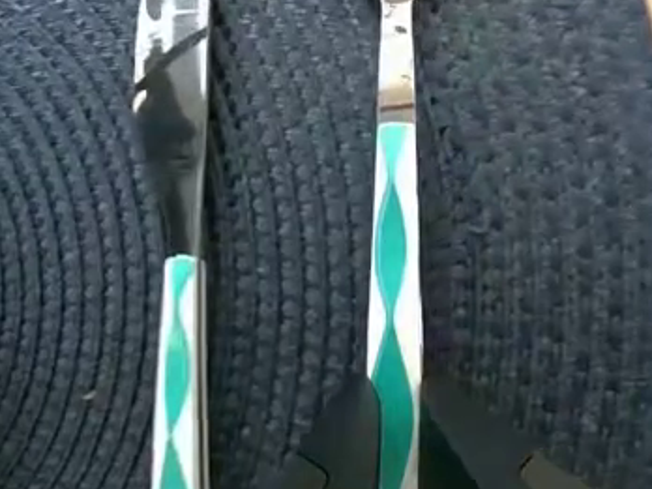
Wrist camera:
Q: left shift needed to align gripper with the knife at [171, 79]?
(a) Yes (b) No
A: a
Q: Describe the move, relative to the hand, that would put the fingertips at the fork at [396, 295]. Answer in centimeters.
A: left: 0.2 cm; up: 1.7 cm; forward: 1.4 cm
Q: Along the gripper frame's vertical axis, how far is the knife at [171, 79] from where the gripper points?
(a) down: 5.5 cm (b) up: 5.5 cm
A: b
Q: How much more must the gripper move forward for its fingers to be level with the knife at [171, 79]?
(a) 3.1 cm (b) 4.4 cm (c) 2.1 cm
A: b
